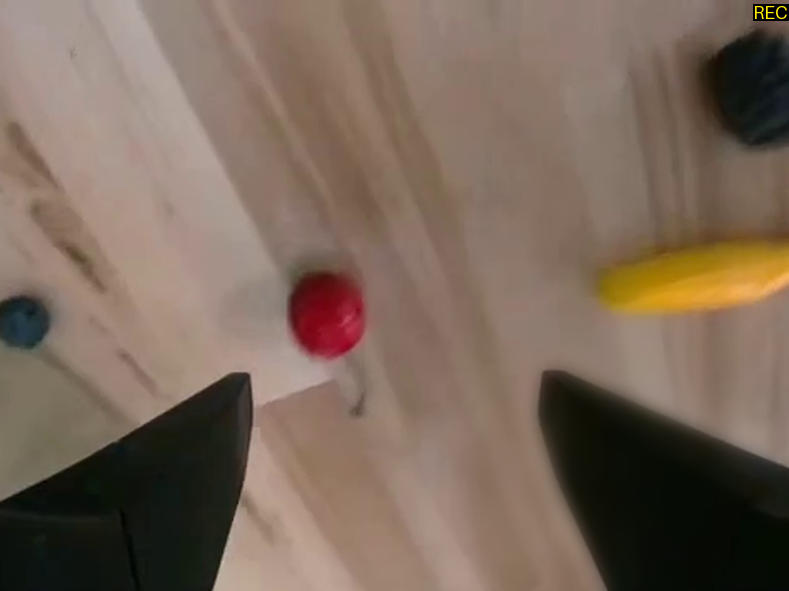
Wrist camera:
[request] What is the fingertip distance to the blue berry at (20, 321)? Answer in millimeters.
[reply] 117 mm
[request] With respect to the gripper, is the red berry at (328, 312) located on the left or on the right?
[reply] Left
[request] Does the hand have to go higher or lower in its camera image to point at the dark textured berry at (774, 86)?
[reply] Up
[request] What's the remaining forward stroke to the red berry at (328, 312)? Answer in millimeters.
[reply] 41 mm
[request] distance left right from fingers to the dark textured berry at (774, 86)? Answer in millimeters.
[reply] 87 mm to the right
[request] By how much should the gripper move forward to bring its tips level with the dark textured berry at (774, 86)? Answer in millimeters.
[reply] 38 mm
